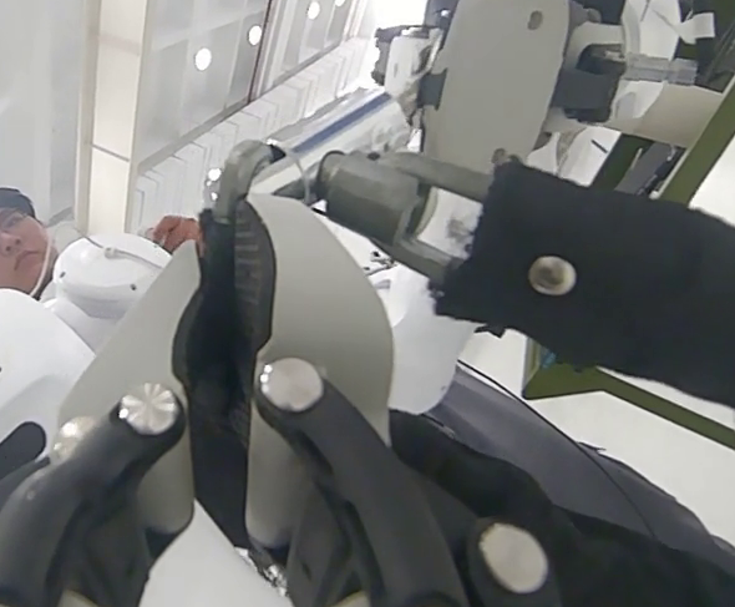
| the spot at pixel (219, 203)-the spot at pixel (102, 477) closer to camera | the spot at pixel (102, 477) |
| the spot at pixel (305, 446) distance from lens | 8.1 centimeters |
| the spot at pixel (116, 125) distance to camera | 466.4 centimeters |
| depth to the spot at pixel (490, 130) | 18.8 centimeters |
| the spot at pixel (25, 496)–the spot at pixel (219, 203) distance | 6.7 centimeters |
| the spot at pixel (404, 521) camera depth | 7.2 centimeters |
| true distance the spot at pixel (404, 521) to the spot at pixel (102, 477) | 3.7 centimeters |
